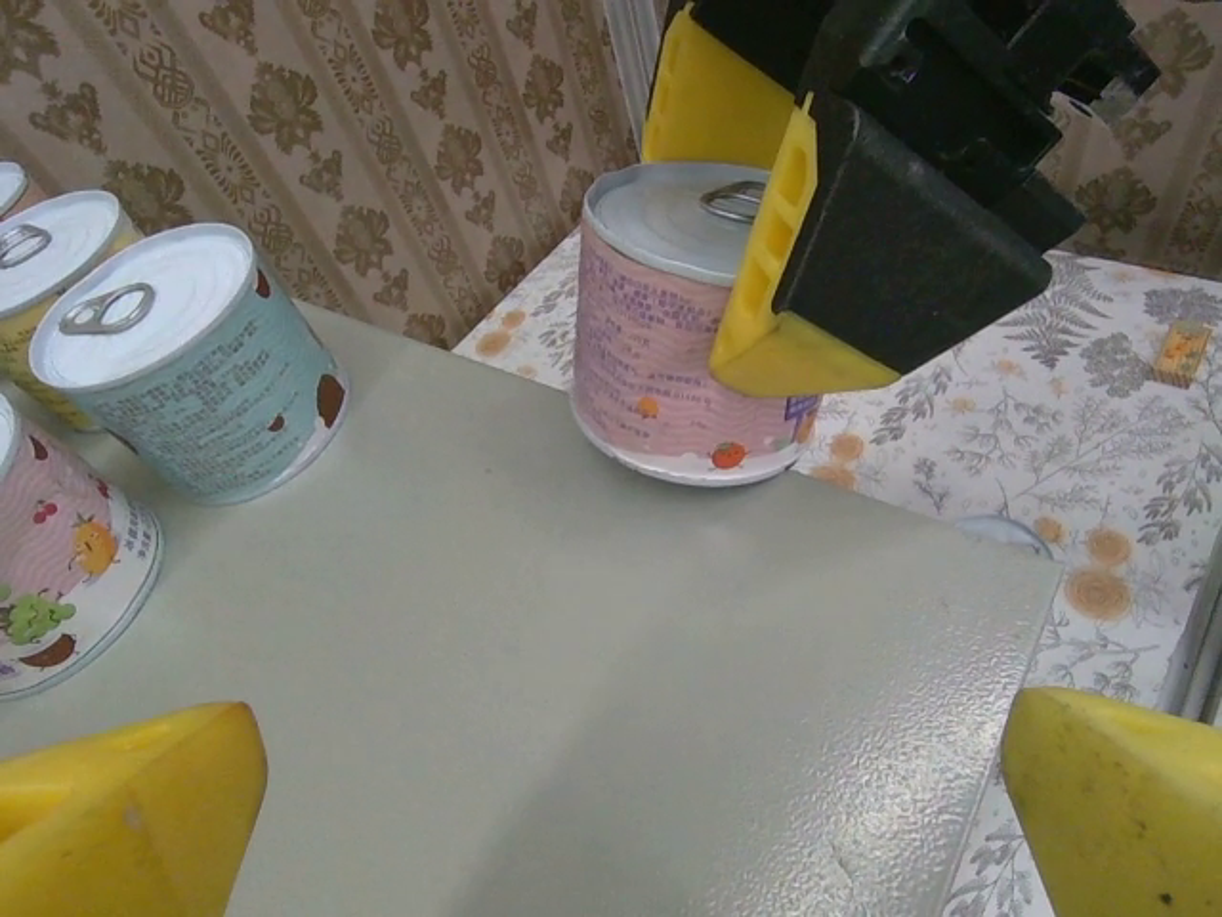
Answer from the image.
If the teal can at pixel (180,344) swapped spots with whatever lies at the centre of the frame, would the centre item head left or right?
left
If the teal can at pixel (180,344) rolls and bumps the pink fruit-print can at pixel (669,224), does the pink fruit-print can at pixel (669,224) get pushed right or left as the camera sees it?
right
